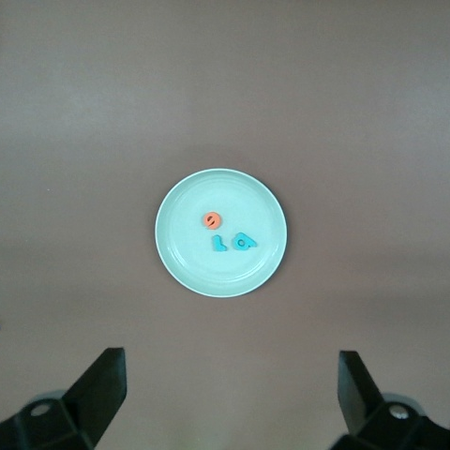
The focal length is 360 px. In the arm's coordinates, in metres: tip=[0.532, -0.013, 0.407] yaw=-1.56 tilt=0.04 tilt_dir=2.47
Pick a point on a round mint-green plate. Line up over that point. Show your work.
Round mint-green plate: at (202, 257)
Spot straight below the gripper: (256, 227)
Gap right in the image: about -0.086 m
Gap up in the image: about -0.047 m
Image right, in the arm's axes = (cos(yaw), sin(yaw)) = (cos(-1.56), sin(-1.56)) = (0.011, -1.000)
Image up, in the arm's axes = (-sin(yaw), cos(yaw)) = (1.000, 0.011)
Move = gap right * image right + gap up * image up = -0.086 * (0.011, -1.000) + (-0.047) * (1.000, 0.011) = (-0.048, 0.085) m
New position = tip + move = (0.532, -0.013) + (-0.048, 0.085) = (0.484, 0.072) m
Distance to move = sqrt((-0.048)^2 + 0.085^2) = 0.098 m
Lined up already (within 0.02 m)? 0.098 >= 0.02, so no
